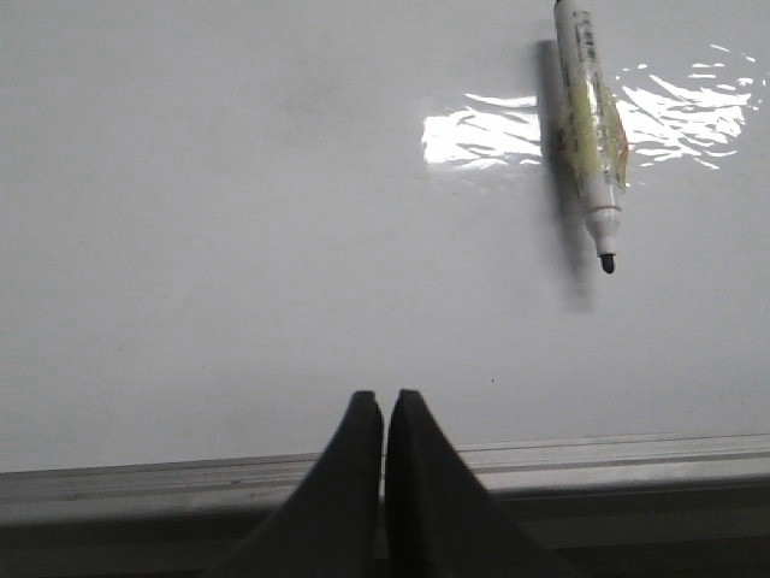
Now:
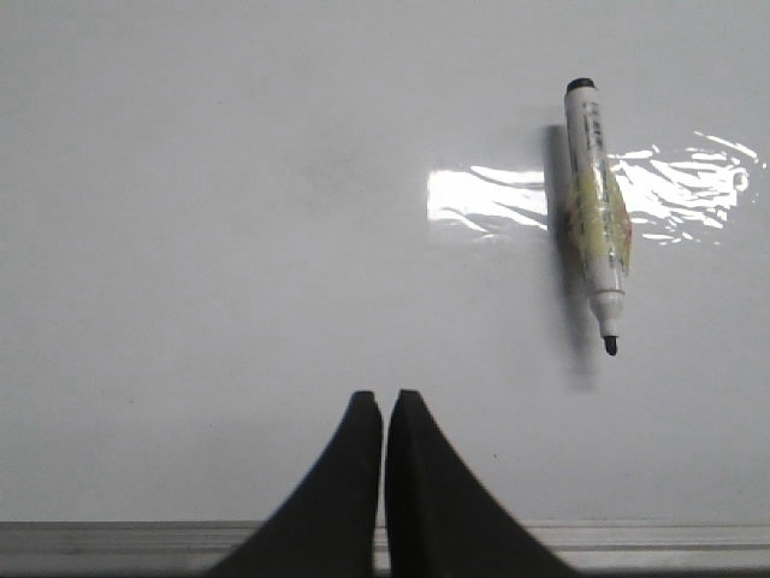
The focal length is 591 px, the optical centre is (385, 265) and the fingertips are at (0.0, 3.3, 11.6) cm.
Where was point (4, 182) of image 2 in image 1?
out of view
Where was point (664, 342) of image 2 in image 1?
[663, 258]
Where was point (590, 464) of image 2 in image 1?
[589, 383]
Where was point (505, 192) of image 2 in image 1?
[496, 114]
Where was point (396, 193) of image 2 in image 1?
[382, 123]
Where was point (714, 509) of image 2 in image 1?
[715, 421]
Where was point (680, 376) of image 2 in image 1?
[679, 290]
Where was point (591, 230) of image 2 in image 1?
[585, 146]
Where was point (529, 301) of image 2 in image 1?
[523, 225]
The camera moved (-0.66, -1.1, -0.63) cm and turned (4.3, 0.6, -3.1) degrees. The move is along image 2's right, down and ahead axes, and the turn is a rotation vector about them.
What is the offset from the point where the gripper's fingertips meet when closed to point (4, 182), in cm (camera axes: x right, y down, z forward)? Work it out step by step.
In image 1: out of view, so can't triangulate
Depth ≈ 28.1 cm
Right of the camera ≈ -17.9 cm
Down from the camera ≈ -3.9 cm
From the fingertips = (right, down, depth) - fingertips = (-17.9, -3.9, 28.1) - (0.0, 3.3, 11.6) = (-17.9, -7.2, 16.5) cm
Between the fingers? no
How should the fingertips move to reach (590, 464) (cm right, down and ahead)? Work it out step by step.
In image 1: (589, 383)
Lens distortion: small, but there's too little parallax to triangulate reliably
Depth ≈ 24.6 cm
Right of the camera ≈ 8.4 cm
Down from the camera ≈ 8.2 cm
From the fingertips = (right, down, depth) - fingertips = (8.4, 8.2, 24.6) - (0.0, 3.3, 11.6) = (8.4, 4.9, 13.0) cm
Between the fingers? no
